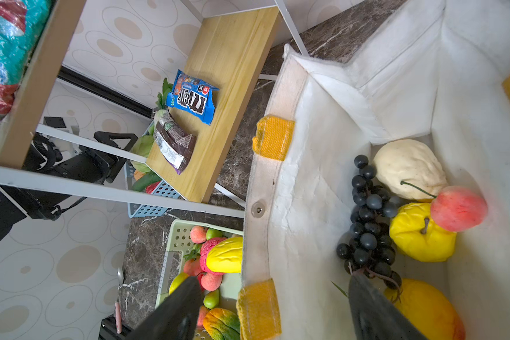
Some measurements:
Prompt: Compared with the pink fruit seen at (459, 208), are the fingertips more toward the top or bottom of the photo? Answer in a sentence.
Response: The fingertips are closer to the bottom edge than the pink fruit seen at (459, 208).

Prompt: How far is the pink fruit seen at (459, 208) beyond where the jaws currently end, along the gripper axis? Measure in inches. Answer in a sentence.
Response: Along the gripper's pointing direction, the pink fruit seen at (459, 208) lies ahead of the fingertips by 3.2 inches.

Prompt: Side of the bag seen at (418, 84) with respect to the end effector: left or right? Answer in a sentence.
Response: The side of the gripper that the bag seen at (418, 84) is on is the right.

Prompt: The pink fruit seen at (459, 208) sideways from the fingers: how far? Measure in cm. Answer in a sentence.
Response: The lateral move that lines the hand up with the pink fruit seen at (459, 208) is 16.9 centimeters right.

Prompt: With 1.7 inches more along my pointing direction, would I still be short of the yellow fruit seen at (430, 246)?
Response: Yes

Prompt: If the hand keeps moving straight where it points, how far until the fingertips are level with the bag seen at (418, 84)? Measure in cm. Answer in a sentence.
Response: Looking down the gripper's axis, the fingertips are behind the bag seen at (418, 84) by 14.2 centimeters.

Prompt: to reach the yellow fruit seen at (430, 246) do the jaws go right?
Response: Yes

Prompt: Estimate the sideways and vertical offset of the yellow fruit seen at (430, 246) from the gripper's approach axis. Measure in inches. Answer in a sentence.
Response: To center the yellow fruit seen at (430, 246) on the tool axis, the gripper moves 6.7 inches right and 2.9 inches down.

